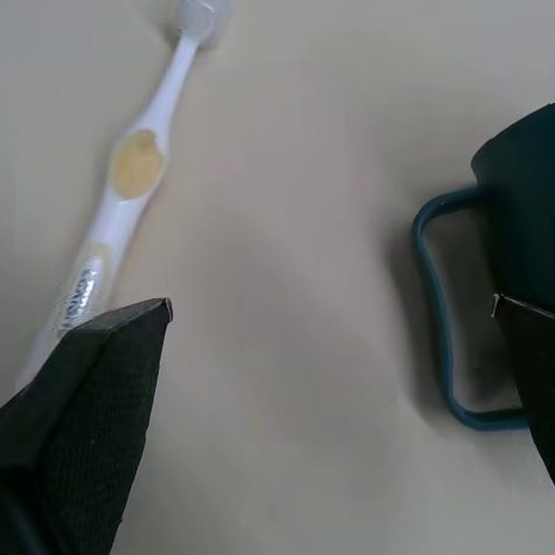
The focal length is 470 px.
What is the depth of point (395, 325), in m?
0.164
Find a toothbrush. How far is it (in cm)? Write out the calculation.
Location: (142, 149)
Edge pixels: (106, 181), (149, 199)
Apparent span = √((149 − 106)² + (199 − 181)²) = 47 px
Physical span ≈ 1.5 cm
Distance = focal length × physical span / apparent span = 470 × 1.5 / 47 = 15.0 cm
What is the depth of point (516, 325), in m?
0.093
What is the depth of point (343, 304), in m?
0.163
